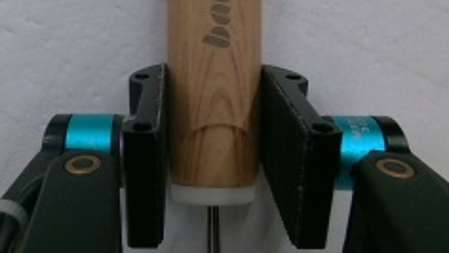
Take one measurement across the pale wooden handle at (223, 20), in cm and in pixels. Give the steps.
Actual size ≈ 2.0 cm
Edges: (168, 20), (259, 20)
Size in the image = 259 − 168 = 91 px
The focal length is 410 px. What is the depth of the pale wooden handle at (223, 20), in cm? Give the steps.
Distance = focal length × actual size / size in the image = 410 × 2.0 / 91 = 9.0 cm
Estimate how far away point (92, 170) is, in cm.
6.6
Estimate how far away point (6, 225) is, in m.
0.062
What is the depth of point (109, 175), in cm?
6.5
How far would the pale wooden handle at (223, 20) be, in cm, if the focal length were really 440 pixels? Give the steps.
Distance = focal length × actual size / size in the image = 440 × 2.0 / 91 = 9.7 cm
